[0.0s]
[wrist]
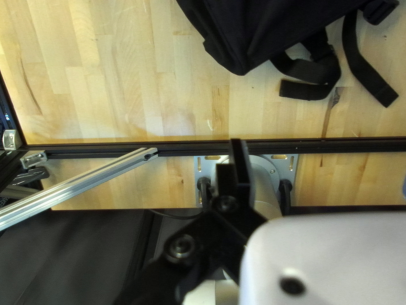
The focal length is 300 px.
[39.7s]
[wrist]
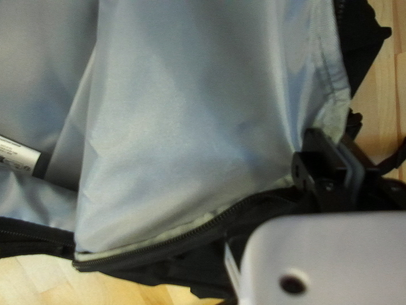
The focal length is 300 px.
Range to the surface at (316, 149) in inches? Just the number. 5.4
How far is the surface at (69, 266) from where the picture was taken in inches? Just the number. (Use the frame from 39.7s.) 11.7
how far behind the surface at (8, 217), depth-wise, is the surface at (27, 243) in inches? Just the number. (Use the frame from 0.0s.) 9.8
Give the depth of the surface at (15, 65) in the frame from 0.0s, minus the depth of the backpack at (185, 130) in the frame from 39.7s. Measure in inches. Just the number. 12.5
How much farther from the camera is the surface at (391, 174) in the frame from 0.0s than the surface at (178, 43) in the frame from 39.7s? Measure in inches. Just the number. 15.7
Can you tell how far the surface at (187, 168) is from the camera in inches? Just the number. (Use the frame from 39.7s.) 5.7
